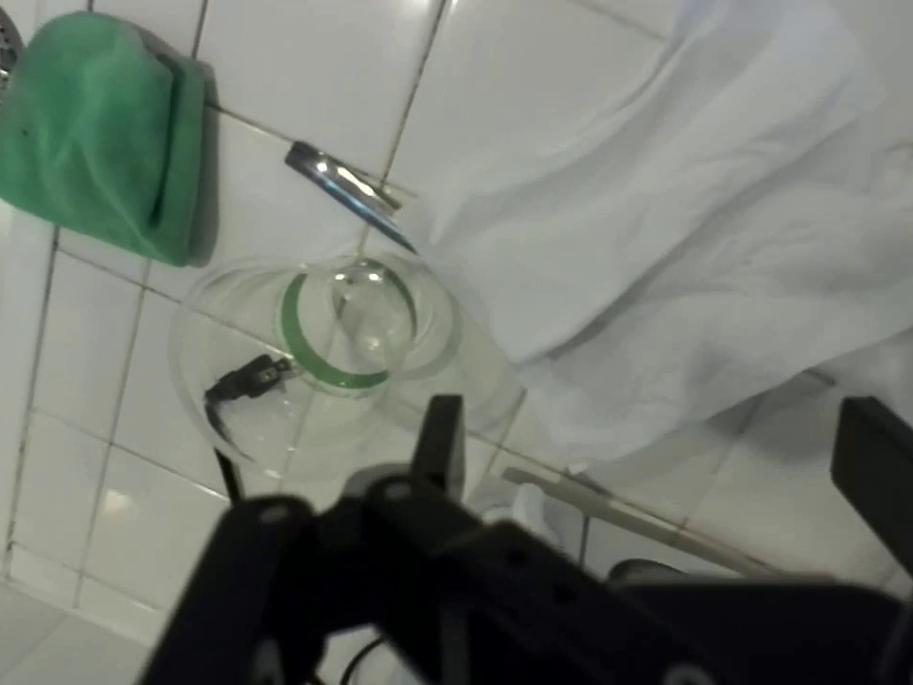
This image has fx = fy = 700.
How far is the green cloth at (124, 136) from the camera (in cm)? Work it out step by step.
Physical size ~ 11.1 cm
Edge pixels: (8, 90), (199, 167)
Apparent size = sqrt((199 - 8)**2 + (167 - 90)**2) = 206 px
Depth = focal length * physical size / apparent size = 700 * 11.1 / 206 = 37.7 cm
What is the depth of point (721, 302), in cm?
33.9
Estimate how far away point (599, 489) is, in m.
0.393
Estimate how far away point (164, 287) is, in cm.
39.7
